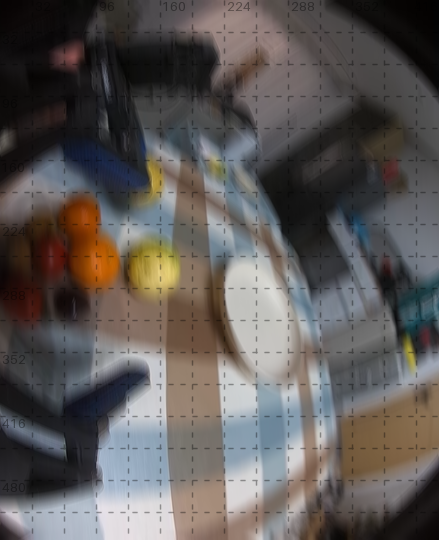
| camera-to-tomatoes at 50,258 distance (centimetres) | 11.3 |
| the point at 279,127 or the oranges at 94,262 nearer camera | oranges at 94,262 |
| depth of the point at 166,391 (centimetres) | 15.6 |
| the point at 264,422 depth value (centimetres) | 21.0 |
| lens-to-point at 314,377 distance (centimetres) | 36.0 |
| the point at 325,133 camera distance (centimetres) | 193.4 |
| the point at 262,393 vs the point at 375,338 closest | point at 262,393 |
